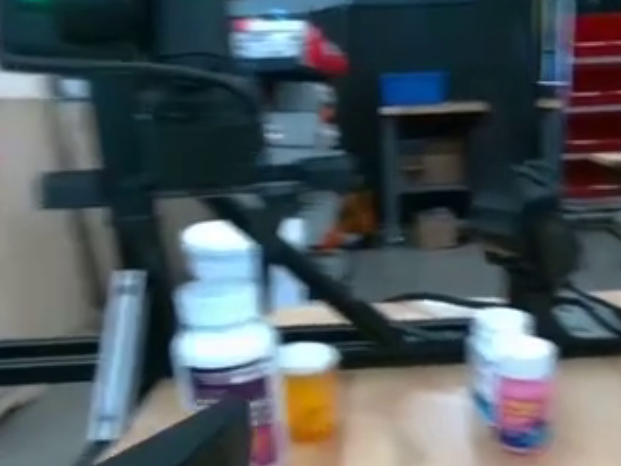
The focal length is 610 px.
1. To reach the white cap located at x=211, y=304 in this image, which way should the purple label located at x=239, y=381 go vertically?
up
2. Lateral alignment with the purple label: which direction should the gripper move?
left
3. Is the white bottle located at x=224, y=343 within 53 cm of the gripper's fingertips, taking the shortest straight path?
yes
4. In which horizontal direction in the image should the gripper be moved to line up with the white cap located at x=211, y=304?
left
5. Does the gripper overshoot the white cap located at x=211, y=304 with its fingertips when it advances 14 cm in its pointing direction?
no
